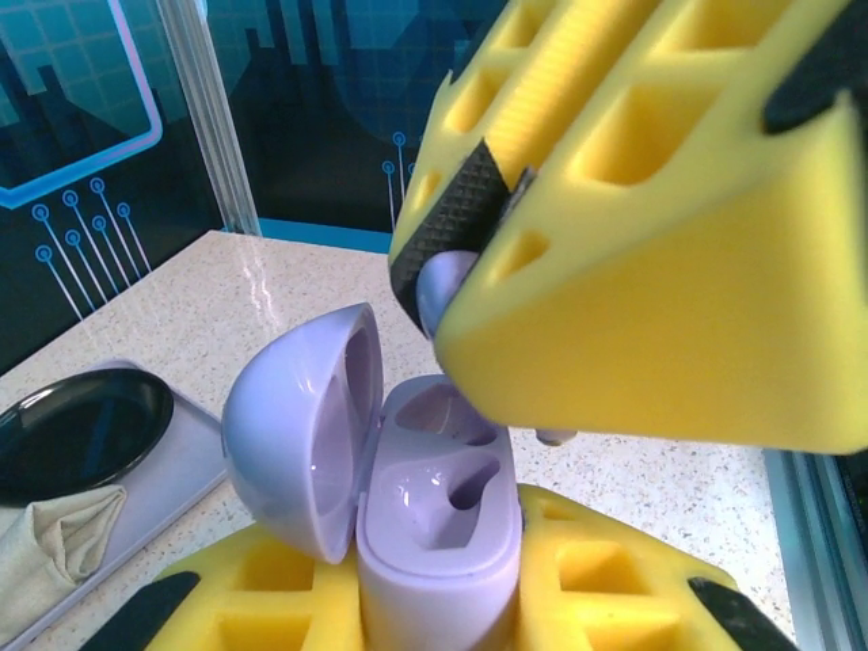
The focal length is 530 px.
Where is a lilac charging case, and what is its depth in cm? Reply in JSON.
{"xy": [411, 475], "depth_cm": 7.7}
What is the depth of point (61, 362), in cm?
54.2
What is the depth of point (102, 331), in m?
0.58
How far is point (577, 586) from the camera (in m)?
0.07
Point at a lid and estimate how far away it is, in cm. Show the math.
Location: (305, 400)
Opposite edges: (283, 540), (314, 319)
Apparent size = sqrt((314 - 283)^2 + (540 - 319)^2) = 223 px
Physical size ≈ 3.0 cm
Depth = focal length * physical size / apparent size = 530 * 3.0 / 223 = 7.1 cm
